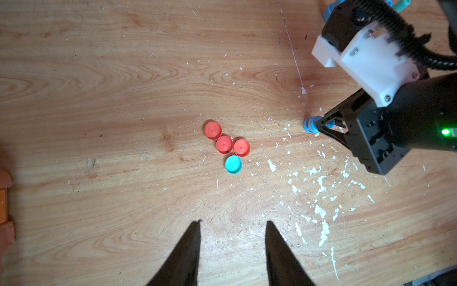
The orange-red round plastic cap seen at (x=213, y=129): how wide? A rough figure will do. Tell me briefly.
The orange-red round plastic cap seen at (x=213, y=129) measures 27mm across.
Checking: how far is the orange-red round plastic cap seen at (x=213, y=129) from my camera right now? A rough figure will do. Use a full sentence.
The photo places the orange-red round plastic cap seen at (x=213, y=129) at a depth of 247mm.
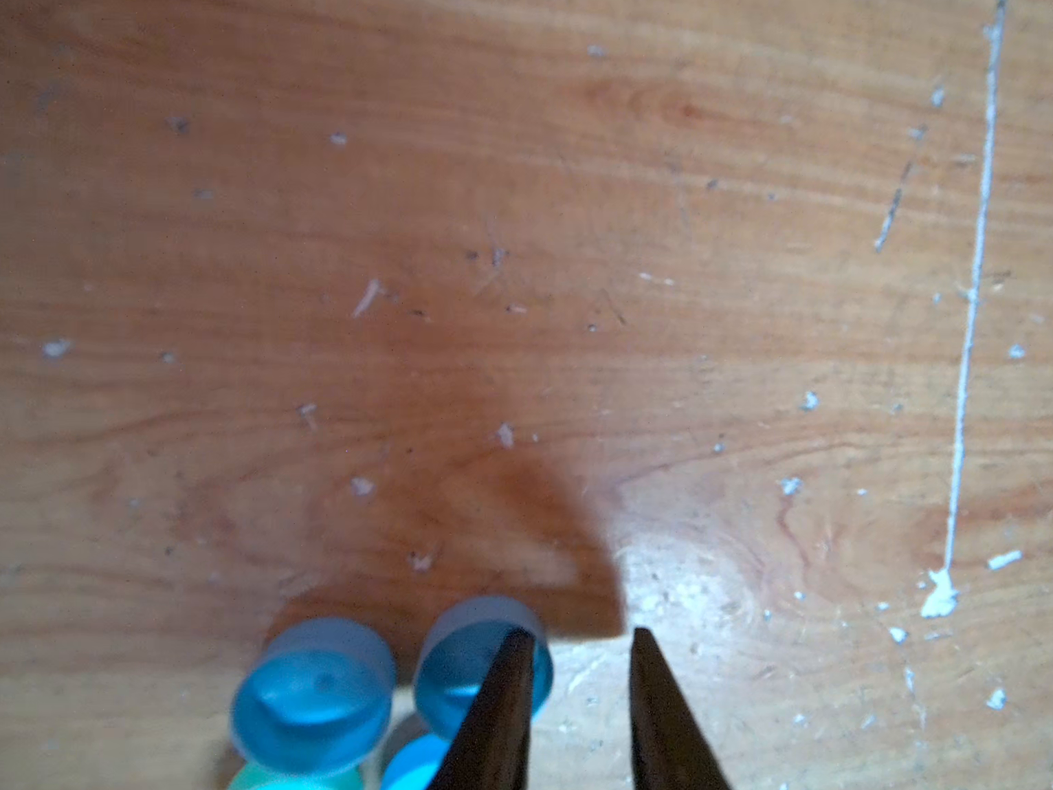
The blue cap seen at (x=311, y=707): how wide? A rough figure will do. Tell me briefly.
The blue cap seen at (x=311, y=707) measures 26mm across.
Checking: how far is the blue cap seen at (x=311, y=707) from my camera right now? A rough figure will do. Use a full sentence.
The photo places the blue cap seen at (x=311, y=707) at a depth of 84mm.
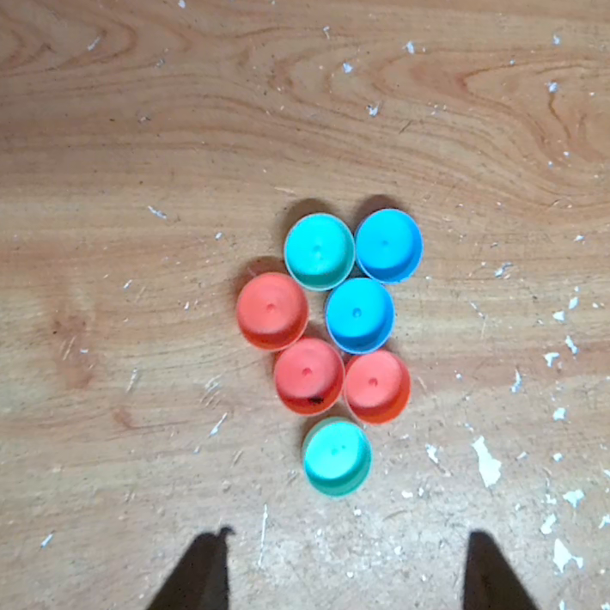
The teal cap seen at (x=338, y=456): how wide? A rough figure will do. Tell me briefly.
The teal cap seen at (x=338, y=456) measures 27mm across.
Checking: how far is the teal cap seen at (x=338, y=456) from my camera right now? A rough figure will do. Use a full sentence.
The photo places the teal cap seen at (x=338, y=456) at a depth of 219mm.
